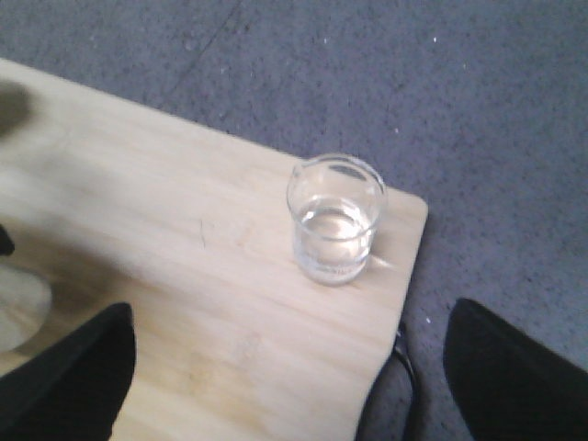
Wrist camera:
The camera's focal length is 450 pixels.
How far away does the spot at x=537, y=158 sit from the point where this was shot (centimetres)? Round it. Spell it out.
Thirty-three centimetres.

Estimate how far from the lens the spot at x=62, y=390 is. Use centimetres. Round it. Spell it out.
Eight centimetres.

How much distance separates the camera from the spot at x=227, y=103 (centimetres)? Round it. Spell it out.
Thirty-five centimetres.

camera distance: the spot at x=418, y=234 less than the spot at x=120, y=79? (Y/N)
Y.

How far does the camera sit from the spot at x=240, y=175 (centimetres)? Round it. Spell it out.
Twenty-nine centimetres.

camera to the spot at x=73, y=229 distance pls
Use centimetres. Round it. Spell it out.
Twenty-seven centimetres.

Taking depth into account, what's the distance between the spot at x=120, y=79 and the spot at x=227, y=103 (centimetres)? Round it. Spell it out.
Nine centimetres.

